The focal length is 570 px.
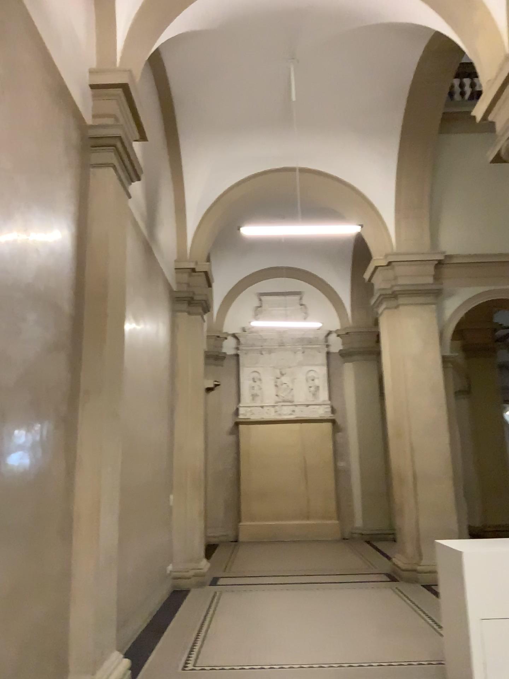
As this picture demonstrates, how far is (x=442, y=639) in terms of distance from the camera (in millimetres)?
4211

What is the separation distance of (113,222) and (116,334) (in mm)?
888

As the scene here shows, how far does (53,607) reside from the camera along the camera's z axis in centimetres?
343

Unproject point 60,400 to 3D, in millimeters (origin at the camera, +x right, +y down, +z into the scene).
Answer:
(-1251, 404, 3645)

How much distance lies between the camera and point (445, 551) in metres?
4.05

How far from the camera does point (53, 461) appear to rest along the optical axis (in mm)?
3486

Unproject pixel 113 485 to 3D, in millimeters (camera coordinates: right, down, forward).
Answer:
(-1015, 1060, 4066)

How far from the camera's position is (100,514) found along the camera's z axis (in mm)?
3965

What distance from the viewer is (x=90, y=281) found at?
4180 mm

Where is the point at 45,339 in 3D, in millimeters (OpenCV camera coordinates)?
(-1261, 11, 3396)

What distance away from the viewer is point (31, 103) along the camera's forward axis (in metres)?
3.31

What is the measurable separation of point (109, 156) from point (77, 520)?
2.77m

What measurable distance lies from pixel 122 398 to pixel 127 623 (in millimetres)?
1840

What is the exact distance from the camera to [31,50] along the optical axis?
3.36m

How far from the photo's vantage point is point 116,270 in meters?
4.37
